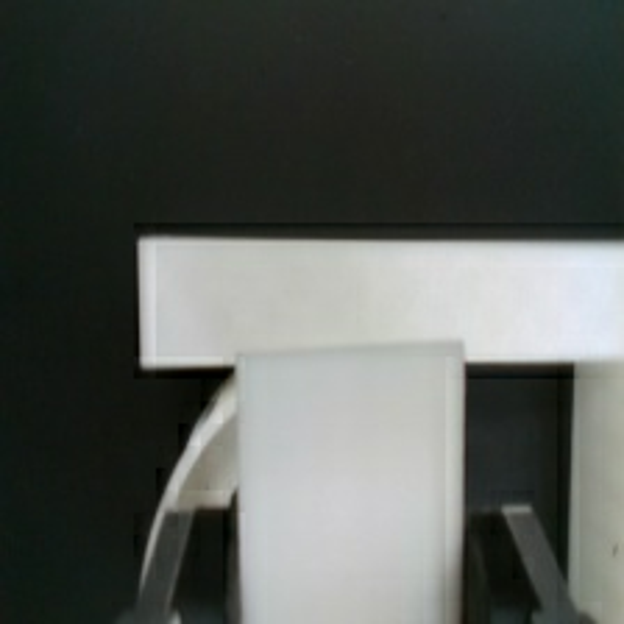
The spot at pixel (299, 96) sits 6.1 inches from the camera.
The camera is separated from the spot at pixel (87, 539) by 6.2 inches.
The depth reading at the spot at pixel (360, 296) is 5.1 inches.
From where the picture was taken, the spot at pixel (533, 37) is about 6.3 inches away.
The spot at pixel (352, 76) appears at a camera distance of 6.1 inches.
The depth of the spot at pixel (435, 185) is 6.3 inches.
